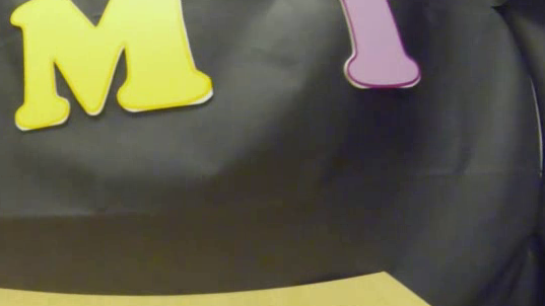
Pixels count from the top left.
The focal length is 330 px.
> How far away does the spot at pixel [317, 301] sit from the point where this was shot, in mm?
The range from the camera to the spot at pixel [317, 301] is 479mm.
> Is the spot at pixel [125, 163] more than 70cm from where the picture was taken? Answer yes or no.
no
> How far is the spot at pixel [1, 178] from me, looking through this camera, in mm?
The spot at pixel [1, 178] has a depth from the camera of 420mm.
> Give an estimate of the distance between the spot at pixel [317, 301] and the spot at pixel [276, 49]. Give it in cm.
The segment joining the spot at pixel [317, 301] and the spot at pixel [276, 49] has a length of 45.2cm.
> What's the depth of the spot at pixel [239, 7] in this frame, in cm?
Seen from the camera, the spot at pixel [239, 7] lies at a depth of 50.4cm.
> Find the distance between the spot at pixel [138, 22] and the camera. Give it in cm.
Relative to the camera, the spot at pixel [138, 22] sits at a depth of 48.4cm.
